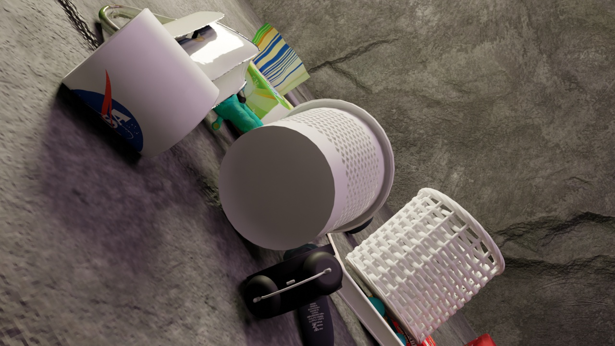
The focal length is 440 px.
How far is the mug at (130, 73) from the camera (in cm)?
39.4
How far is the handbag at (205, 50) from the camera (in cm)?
50.3
